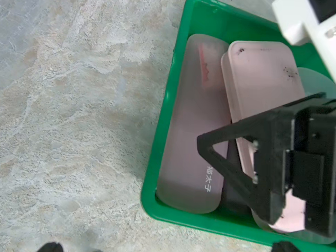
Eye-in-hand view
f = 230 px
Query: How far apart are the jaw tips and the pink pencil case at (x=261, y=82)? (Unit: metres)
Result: roughly 0.228 meters
